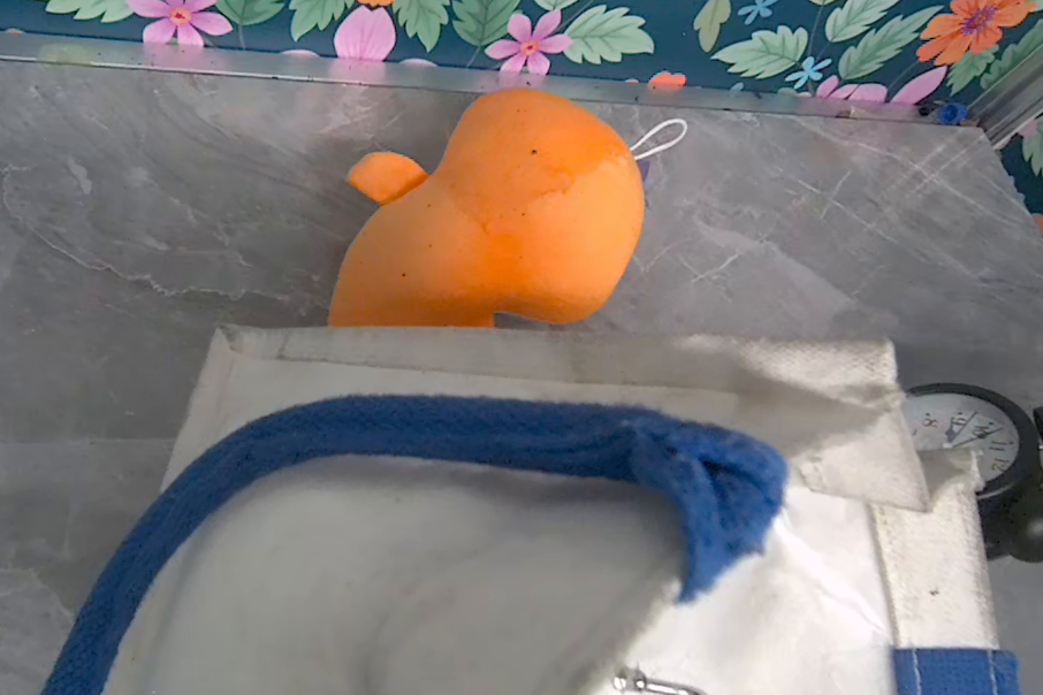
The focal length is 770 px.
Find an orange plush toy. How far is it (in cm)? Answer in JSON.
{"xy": [507, 235], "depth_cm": 38.8}
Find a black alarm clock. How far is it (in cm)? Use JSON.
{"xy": [975, 421], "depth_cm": 42.1}
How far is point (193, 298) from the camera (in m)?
0.414
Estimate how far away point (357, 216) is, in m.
0.466
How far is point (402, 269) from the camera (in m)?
0.388
